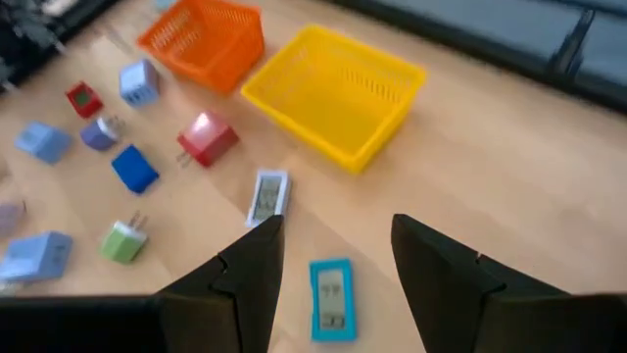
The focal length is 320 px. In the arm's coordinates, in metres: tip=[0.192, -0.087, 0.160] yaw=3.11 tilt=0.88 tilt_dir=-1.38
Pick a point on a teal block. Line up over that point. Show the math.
Teal block: at (329, 296)
Where the gripper would land: (382, 295)
Error right in the picture ≈ -0.043 m
Error up in the picture ≈ 0.000 m
Picture right, in the arm's axes = (cos(yaw), sin(yaw)) = (cos(3.11), sin(3.11)) = (-1.000, 0.032)
Picture up, in the arm's axes = (-sin(yaw), cos(yaw)) = (-0.032, -1.000)
Move = error right × picture right + error up × picture up = -0.043 × (-1.000, 0.032) + 0.000 × (-0.032, -1.000) = (0.043, -0.001) m
Target = tip + move = (0.192, -0.087) + (0.043, -0.001) = (0.235, -0.088) m
Distance to move = √(0.043² + (-0.001)²) = 0.043 m
Lined up to begin with (within 0.02 m)? 0.043 ≥ 0.02, so no
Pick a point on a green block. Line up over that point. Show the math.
Green block: at (124, 241)
Where the gripper would land: (382, 295)
Error right in the picture ≈ -0.248 m
Error up in the picture ≈ 0.055 m
Picture right, in the arm's axes = (cos(yaw), sin(yaw)) = (cos(3.11), sin(3.11)) = (-1.000, 0.032)
Picture up, in the arm's axes = (-sin(yaw), cos(yaw)) = (-0.032, -1.000)
Move = error right × picture right + error up × picture up = -0.248 × (-1.000, 0.032) + 0.055 × (-0.032, -1.000) = (0.246, -0.063) m
Target = tip + move = (0.192, -0.087) + (0.246, -0.063) = (0.438, -0.150) m
Distance to move = √(0.246² + (-0.063)²) = 0.254 m
Lined up to begin with (within 0.02 m)? 0.254 ≥ 0.02, so no
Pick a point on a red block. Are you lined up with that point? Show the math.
Red block: at (205, 137)
Where the gripper would land: (382, 295)
Error right in the picture ≈ -0.175 m
Error up in the picture ≈ 0.169 m
Picture right, in the arm's axes = (cos(yaw), sin(yaw)) = (cos(3.11), sin(3.11)) = (-1.000, 0.032)
Picture up, in the arm's axes = (-sin(yaw), cos(yaw)) = (-0.032, -1.000)
Move = error right × picture right + error up × picture up = -0.175 × (-1.000, 0.032) + 0.169 × (-0.032, -1.000) = (0.170, -0.175) m
Target = tip + move = (0.192, -0.087) + (0.170, -0.175) = (0.362, -0.262) m
Distance to move = √(0.170² + (-0.175)²) = 0.244 m
Lined up (within 0.02 m)? 0.244 ≥ 0.02, so no
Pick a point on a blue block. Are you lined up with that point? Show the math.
Blue block: at (132, 169)
Where the gripper would land: (382, 295)
Error right in the picture ≈ -0.274 m
Error up in the picture ≈ 0.146 m
Picture right, in the arm's axes = (cos(yaw), sin(yaw)) = (cos(3.11), sin(3.11)) = (-1.000, 0.032)
Picture up, in the arm's axes = (-sin(yaw), cos(yaw)) = (-0.032, -1.000)
Move = error right × picture right + error up × picture up = -0.274 × (-1.000, 0.032) + 0.146 × (-0.032, -1.000) = (0.269, -0.155) m
Target = tip + move = (0.192, -0.087) + (0.269, -0.155) = (0.461, -0.242) m
Distance to move = √(0.269² + (-0.155)²) = 0.310 m
Lined up (within 0.02 m)? 0.310 ≥ 0.02, so no
